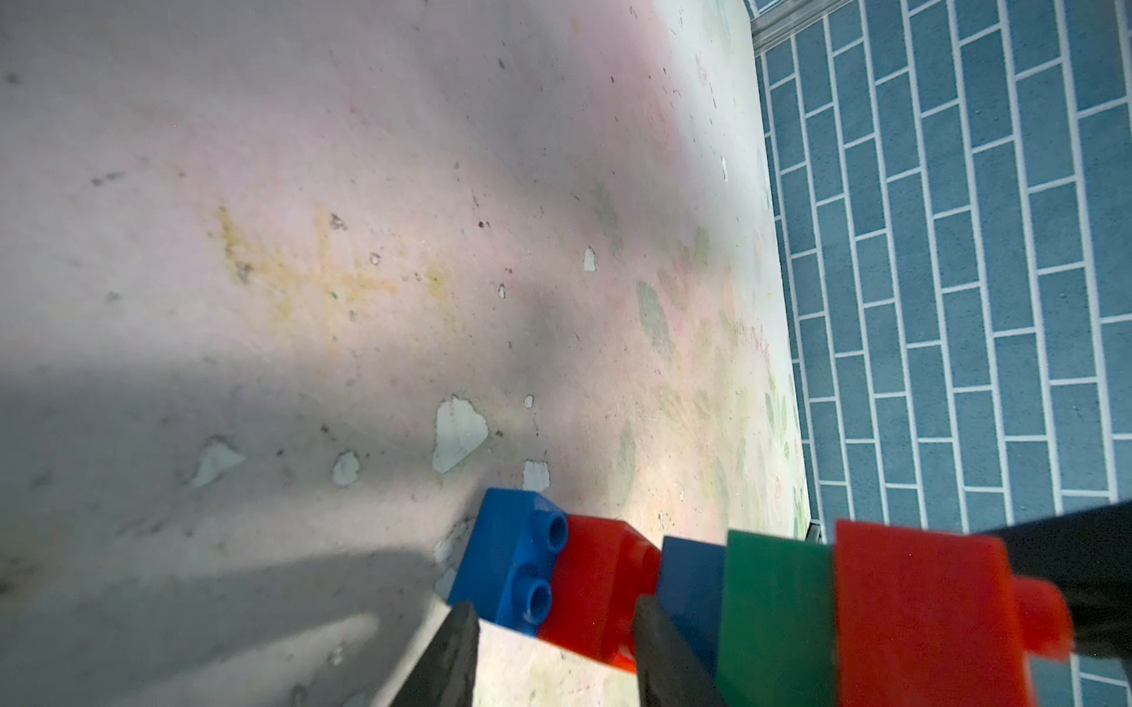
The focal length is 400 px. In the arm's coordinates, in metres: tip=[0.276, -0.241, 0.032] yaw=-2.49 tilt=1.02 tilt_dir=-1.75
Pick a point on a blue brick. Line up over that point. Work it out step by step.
Blue brick: at (515, 563)
Going straight down, the gripper lands at: (540, 598)
Error right in the picture ≈ -0.005 m
Error up in the picture ≈ 0.008 m
Picture right, in the arm's axes = (cos(yaw), sin(yaw)) = (cos(-2.49), sin(-2.49)) = (-0.795, -0.606)
Picture up, in the arm's axes = (-sin(yaw), cos(yaw)) = (0.606, -0.795)
Move = error right * picture right + error up * picture up = -0.005 * (-0.795, -0.606) + 0.008 * (0.606, -0.795) = (0.009, -0.003) m
New position = tip + move = (0.276, -0.241) + (0.009, -0.003) = (0.285, -0.244) m
Length of the move = sqrt(0.009^2 + (-0.003)^2) = 0.009 m
Lined up already (within 0.02 m)? 0.009 < 0.02, so yes
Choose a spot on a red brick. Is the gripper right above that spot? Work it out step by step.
Red brick: at (594, 588)
Going straight down, the gripper lands at: (540, 598)
Error right in the picture ≈ 0.009 m
Error up in the picture ≈ 0.002 m
Picture right, in the arm's axes = (cos(yaw), sin(yaw)) = (cos(-2.49), sin(-2.49)) = (-0.795, -0.606)
Picture up, in the arm's axes = (-sin(yaw), cos(yaw)) = (0.606, -0.795)
Move = error right * picture right + error up * picture up = 0.009 * (-0.795, -0.606) + 0.002 * (0.606, -0.795) = (-0.006, -0.007) m
New position = tip + move = (0.276, -0.241) + (-0.006, -0.007) = (0.270, -0.248) m
Length of the move = sqrt((-0.006)^2 + (-0.007)^2) = 0.009 m
Lined up (within 0.02 m)? 0.009 < 0.02, so yes
